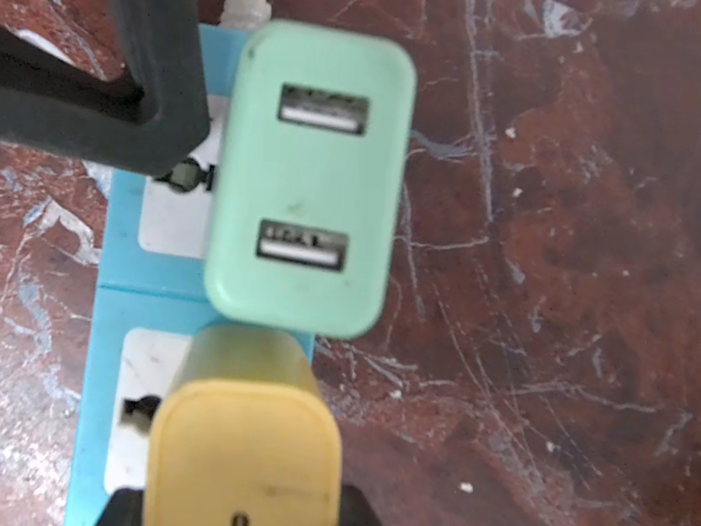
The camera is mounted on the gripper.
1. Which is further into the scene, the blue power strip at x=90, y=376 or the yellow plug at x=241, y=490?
I think the blue power strip.
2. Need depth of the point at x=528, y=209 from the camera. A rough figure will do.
Roughly 17 centimetres.
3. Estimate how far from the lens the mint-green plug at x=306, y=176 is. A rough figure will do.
Around 8 centimetres.
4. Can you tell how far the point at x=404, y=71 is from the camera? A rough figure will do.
Estimated at 8 centimetres.
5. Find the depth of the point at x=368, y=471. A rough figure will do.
The point at x=368, y=471 sits about 17 centimetres away.
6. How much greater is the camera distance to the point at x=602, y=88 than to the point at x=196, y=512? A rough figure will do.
Looks like 9 centimetres.
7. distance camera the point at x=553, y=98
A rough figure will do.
Roughly 17 centimetres.
